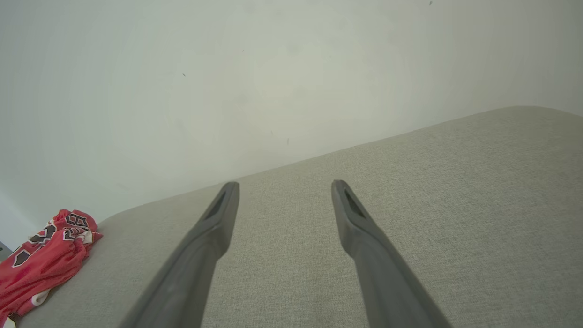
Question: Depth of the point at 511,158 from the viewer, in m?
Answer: about 0.272 meters

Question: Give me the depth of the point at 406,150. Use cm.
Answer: about 37.2 centimeters

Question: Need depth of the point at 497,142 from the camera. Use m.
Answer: about 0.312 meters

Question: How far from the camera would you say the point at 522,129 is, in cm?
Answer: about 32.5 centimeters

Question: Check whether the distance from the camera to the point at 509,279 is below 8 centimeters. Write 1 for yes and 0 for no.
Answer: 0

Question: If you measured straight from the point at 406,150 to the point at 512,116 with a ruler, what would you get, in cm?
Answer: about 19.1 centimeters

